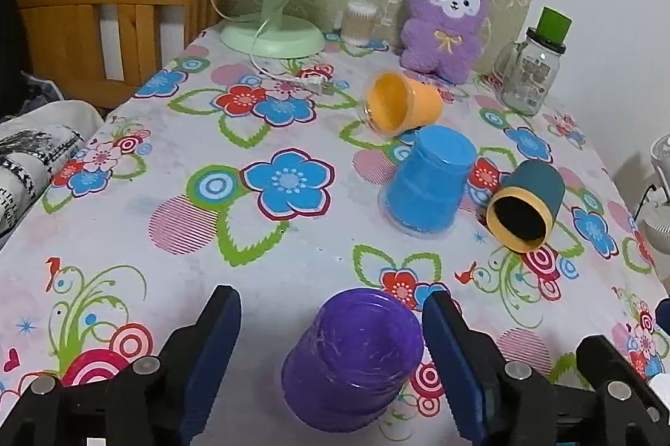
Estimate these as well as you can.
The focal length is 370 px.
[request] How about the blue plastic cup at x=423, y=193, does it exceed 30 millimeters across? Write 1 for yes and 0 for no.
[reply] 1
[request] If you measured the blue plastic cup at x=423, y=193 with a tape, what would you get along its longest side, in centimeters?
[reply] 9.4 centimeters
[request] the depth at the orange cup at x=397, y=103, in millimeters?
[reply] 416 millimeters
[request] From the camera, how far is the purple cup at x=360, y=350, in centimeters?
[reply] 15.4 centimeters
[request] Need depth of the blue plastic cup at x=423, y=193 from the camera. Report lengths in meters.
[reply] 0.293 meters
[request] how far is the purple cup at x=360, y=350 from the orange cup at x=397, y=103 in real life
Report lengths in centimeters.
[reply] 32.1 centimeters
